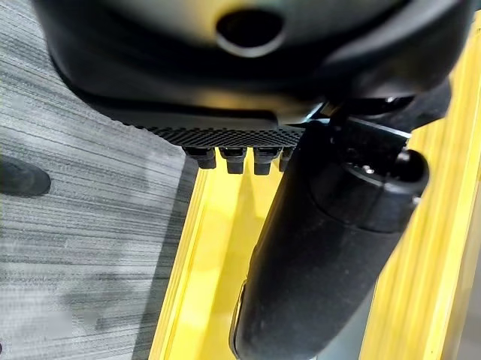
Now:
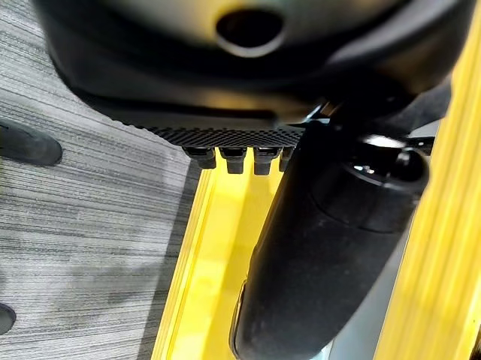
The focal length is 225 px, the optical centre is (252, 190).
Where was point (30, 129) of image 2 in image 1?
[18, 161]
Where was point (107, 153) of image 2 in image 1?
[96, 181]
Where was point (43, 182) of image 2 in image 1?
[30, 213]
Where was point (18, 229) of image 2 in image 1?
[4, 261]
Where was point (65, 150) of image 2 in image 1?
[53, 180]
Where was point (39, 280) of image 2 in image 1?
[25, 310]
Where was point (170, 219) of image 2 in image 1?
[159, 241]
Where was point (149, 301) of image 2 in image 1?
[138, 325]
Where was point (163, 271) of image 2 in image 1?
[151, 293]
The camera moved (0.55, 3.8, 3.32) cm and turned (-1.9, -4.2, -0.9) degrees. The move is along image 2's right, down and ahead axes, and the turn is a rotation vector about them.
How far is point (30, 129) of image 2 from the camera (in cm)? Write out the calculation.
In image 1: (18, 161)
Lens distortion: small
With the camera's turn undone = (18, 161) rotated by (1.9, 4.2, 0.9) degrees = (49, 152)
Parallax in y = 152 − 129 = 23 px
Pixels from centre = 152 − 190 = -38 px
Depth = (focal length × move down − pixels from centre × move ahead) / parallax = (225 × 3.8 − (-38) × 3.32) / 23 = (855 − (-126.16)) / 23 = 981.16 / 23 = 42.7 cm
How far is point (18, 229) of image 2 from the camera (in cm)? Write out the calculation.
In image 1: (4, 261)
Lens distortion: too large to triangulate
Depth ≈ 43.0 cm
